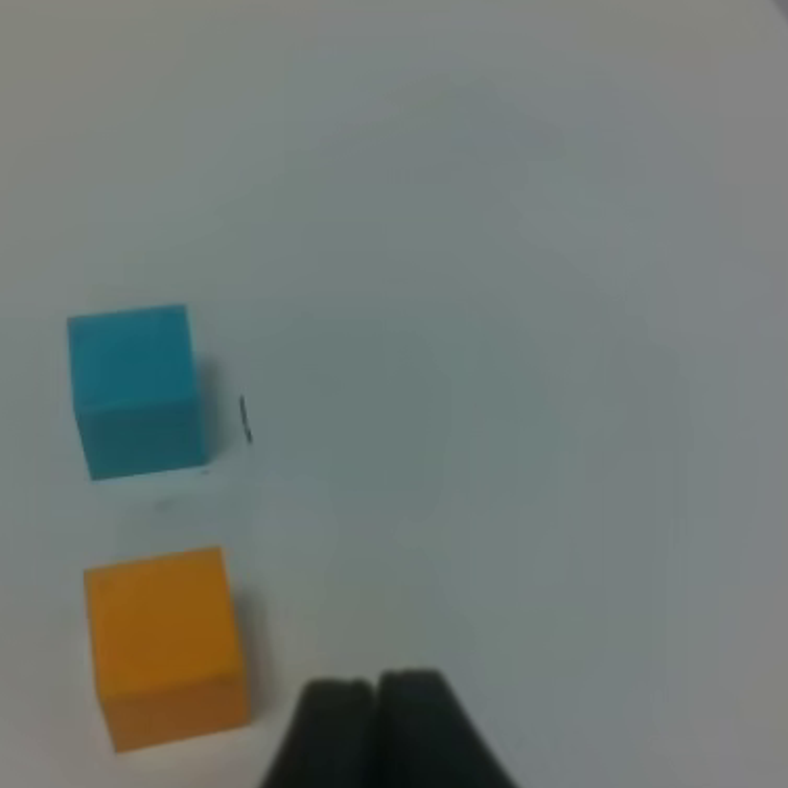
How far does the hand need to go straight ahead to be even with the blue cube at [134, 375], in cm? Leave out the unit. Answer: 28.3
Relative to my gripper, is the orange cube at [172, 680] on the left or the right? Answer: left
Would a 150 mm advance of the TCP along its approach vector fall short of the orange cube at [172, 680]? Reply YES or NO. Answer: YES.
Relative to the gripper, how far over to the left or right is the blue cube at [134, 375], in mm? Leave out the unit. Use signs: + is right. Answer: -61
